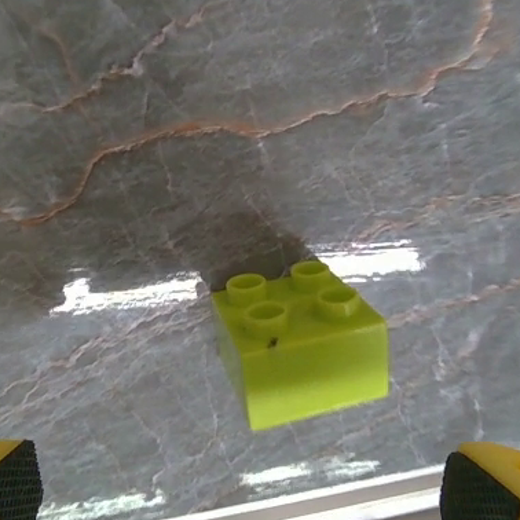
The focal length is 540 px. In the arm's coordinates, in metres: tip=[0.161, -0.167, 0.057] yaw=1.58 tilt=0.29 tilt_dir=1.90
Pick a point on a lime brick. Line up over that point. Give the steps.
Lime brick: pixel (303, 341)
Going straight down, the gripper lands at: (189, 340)
Gap right in the picture: about 0.018 m
Gap up in the picture: about 0.014 m
Picture right, in the arm's axes = (cos(yaw), sin(yaw)) = (cos(1.58), sin(1.58)) = (-0.009, 1.000)
Picture up, in the arm's axes = (-sin(yaw), cos(yaw)) = (-1.000, -0.009)
Move = gap right * picture right + gap up * picture up = 0.018 * (-0.009, 1.000) + 0.014 * (-1.000, -0.009) = (-0.014, 0.018) m
Goal = tip + move = (0.161, -0.167) + (-0.014, 0.018) = (0.147, -0.149) m
Length of the move = sqrt((-0.014)^2 + 0.018^2) = 0.023 m
Lined up to begin with (within 0.02 m)? 0.023 >= 0.02, so no
